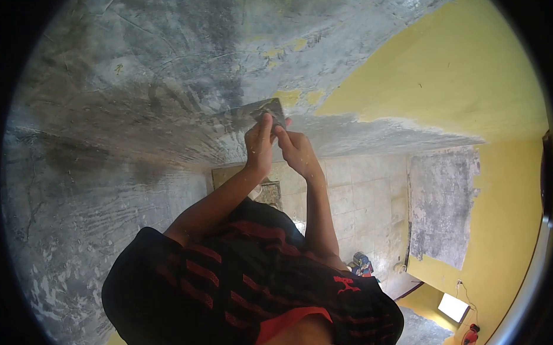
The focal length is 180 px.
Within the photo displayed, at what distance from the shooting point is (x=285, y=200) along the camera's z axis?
7.547ft

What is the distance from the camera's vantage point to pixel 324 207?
41.0cm

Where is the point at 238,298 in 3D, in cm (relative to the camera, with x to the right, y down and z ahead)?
(-4.1, 13.3, 15.5)

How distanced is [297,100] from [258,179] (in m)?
0.199

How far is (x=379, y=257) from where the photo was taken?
2.435 metres

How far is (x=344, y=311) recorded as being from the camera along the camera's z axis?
0.555 feet

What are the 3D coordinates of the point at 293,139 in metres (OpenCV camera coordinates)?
(0.037, -0.074, 0.396)

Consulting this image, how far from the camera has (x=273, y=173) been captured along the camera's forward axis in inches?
85.91

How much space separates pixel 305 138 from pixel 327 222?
8.06 inches

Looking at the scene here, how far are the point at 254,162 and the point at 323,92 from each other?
211 millimetres

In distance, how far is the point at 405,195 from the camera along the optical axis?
8.324 ft

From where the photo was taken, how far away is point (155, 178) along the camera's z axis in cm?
75.7

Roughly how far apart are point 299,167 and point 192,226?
0.272 meters

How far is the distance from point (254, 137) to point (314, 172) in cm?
15.2

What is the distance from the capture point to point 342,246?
242.5 centimetres

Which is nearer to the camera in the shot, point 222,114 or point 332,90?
point 332,90

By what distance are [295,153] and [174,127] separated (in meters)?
0.351

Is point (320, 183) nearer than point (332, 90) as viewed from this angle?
No

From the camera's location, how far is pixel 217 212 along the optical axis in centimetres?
37.0

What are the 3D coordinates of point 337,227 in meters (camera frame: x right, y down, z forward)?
(0.866, 0.777, 2.378)
